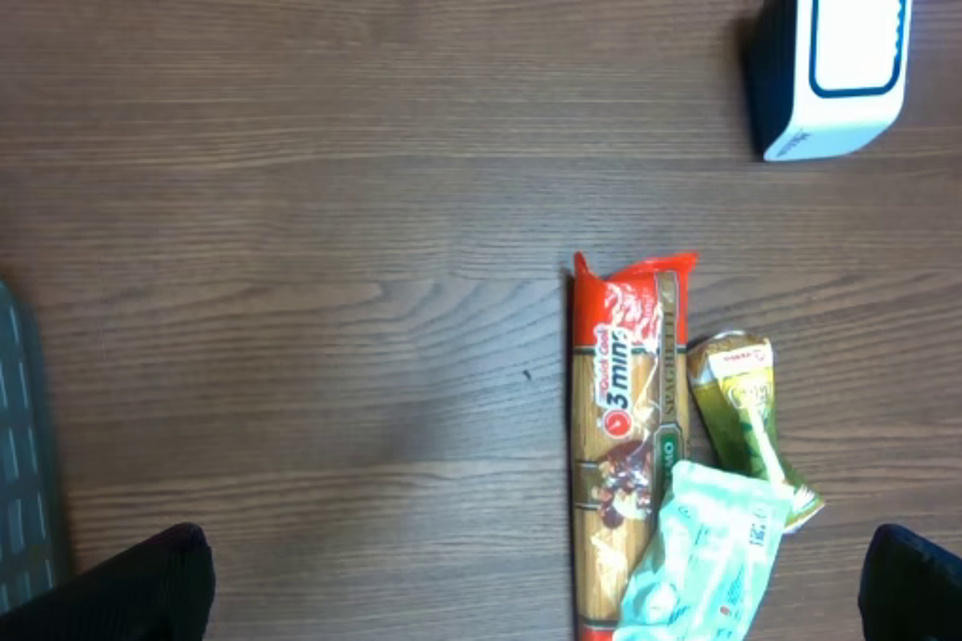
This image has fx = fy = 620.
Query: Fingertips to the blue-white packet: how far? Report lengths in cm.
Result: 33.0cm.
